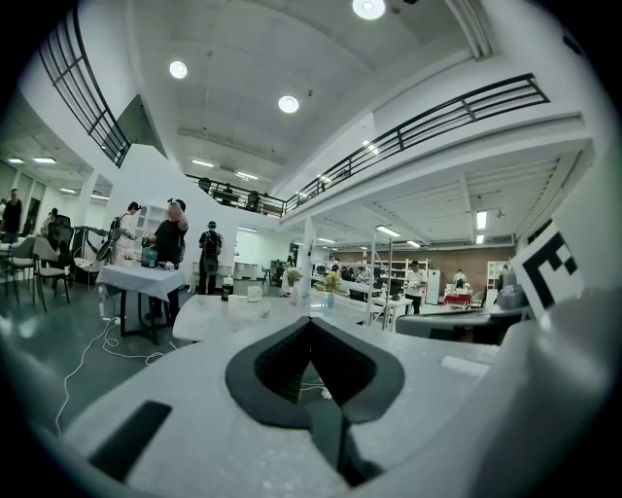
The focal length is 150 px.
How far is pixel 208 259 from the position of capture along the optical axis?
2.867 metres

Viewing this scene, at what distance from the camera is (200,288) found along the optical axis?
110.19 inches

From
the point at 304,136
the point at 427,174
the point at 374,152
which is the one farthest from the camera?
the point at 304,136

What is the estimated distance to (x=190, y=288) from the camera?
2.788m

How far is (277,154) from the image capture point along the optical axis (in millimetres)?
5766

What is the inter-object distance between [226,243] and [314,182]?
10.455 ft

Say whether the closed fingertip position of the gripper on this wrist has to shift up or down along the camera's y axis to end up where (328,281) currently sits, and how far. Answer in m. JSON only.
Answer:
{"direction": "down", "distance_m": 0.255}

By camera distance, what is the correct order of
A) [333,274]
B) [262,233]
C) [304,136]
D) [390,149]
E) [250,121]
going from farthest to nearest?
[262,233] > [304,136] > [250,121] > [390,149] > [333,274]

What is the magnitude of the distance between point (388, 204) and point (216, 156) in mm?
7041

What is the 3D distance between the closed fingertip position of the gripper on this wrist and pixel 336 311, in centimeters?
106.5

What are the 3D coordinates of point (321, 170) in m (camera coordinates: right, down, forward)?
(0.383, -2.957, 5.493)

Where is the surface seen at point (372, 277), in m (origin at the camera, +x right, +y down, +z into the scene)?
(0.981, 0.530, 2.232)

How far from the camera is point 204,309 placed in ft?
2.267

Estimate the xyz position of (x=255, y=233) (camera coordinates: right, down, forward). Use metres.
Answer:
(-2.337, -0.451, 5.854)

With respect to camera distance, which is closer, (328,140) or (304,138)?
(328,140)

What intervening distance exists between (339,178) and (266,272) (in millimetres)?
4334

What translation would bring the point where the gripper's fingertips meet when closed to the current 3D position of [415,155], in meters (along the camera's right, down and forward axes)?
(1.496, -1.354, 1.562)

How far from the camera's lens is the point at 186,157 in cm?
465.8

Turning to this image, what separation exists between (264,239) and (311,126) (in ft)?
15.328

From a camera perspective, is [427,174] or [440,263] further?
[440,263]

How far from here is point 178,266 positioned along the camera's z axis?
62.42 inches

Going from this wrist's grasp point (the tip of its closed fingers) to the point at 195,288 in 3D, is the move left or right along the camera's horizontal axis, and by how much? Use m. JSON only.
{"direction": "left", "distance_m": 2.747}

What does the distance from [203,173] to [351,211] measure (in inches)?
257.00

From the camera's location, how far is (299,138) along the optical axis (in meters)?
4.840

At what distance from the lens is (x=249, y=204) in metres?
5.532

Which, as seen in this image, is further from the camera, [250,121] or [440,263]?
[440,263]

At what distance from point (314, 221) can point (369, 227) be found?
2.139 meters
